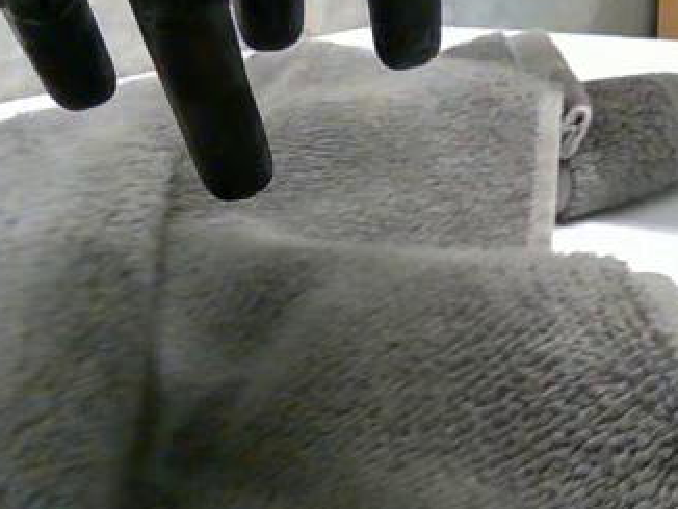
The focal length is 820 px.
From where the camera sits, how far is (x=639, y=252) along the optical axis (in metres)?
0.253

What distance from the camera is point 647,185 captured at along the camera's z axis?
0.280 m

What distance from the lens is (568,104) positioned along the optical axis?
27.7 centimetres

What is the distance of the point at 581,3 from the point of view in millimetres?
1100

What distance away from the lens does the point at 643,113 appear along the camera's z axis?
28.3 centimetres

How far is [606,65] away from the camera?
0.579m

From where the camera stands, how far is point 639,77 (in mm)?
296

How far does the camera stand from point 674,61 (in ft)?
1.840

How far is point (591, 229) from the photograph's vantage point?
27.4 cm
